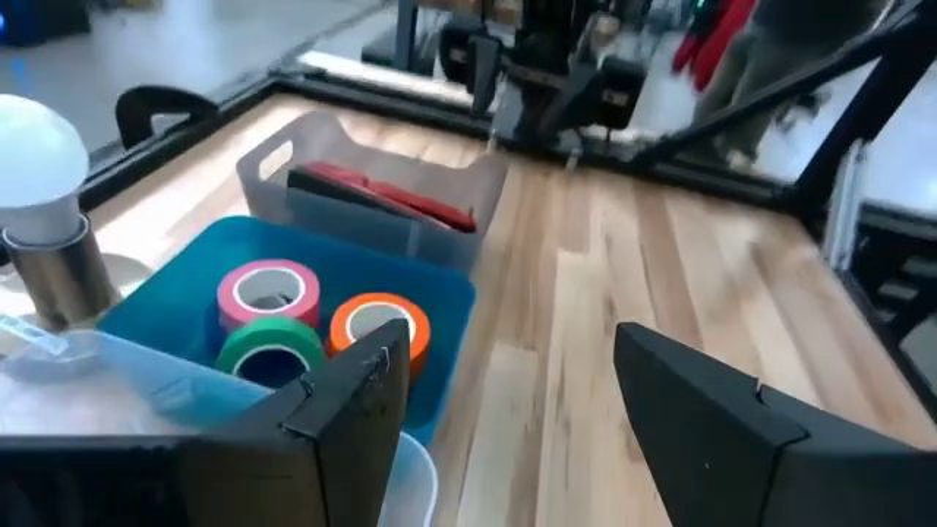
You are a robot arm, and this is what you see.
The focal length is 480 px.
the blue bin at pixel column 164, row 316 camera depth: 28.1 cm
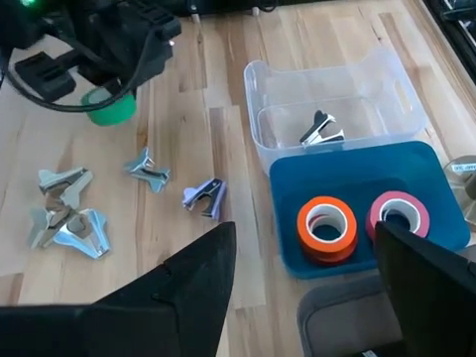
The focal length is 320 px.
the green tape roll at pixel column 111, row 115 camera depth: 44.6 cm
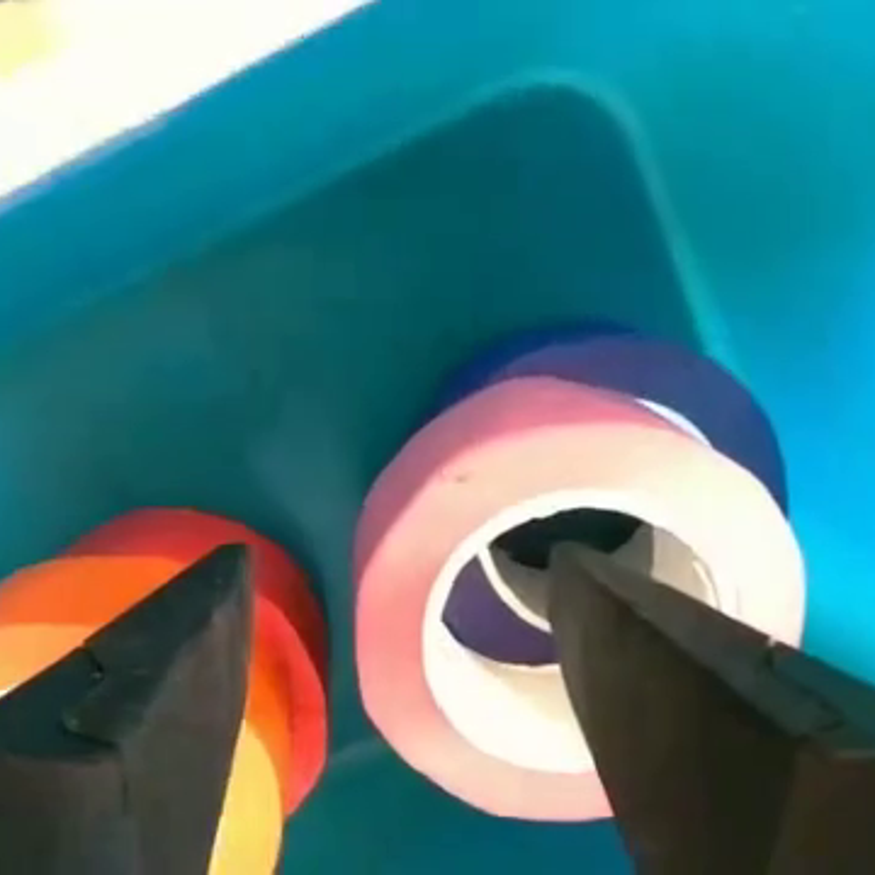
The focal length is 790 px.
the blue bin at pixel column 703, row 171 camera depth: 12.2 cm
